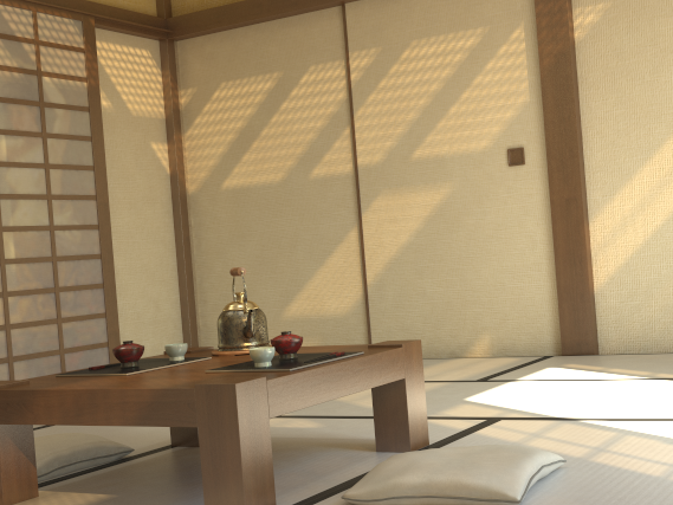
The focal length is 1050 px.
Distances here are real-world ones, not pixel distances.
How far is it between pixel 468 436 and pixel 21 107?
12.1ft

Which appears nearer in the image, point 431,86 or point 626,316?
point 626,316

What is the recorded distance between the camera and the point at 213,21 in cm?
701

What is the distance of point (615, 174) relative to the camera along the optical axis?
18.6 feet

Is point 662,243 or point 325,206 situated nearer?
point 662,243

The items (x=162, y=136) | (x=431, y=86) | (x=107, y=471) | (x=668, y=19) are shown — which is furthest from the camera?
(x=162, y=136)

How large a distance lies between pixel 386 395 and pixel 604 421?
81 cm

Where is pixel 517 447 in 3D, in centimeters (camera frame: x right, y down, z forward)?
(50, 54, 288)

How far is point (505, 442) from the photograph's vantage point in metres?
3.37

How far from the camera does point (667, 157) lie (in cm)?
553

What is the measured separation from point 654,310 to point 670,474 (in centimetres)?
300

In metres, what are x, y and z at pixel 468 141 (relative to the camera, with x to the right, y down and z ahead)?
(0.78, -0.65, 6.14)

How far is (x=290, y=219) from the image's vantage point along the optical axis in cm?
687

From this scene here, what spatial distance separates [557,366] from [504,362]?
1.40 ft

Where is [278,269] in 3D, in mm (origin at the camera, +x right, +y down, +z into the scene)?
(-379, 109, 6930)

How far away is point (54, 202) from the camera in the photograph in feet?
20.5

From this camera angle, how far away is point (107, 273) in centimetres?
653

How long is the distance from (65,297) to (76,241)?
35 centimetres

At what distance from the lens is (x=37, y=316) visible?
6061mm

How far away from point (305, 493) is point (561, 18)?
370 cm

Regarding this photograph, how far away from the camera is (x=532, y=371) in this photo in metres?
5.17

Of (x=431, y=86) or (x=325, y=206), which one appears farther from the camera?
(x=325, y=206)

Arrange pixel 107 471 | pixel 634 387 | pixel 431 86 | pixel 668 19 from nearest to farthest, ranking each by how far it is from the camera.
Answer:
pixel 107 471
pixel 634 387
pixel 668 19
pixel 431 86
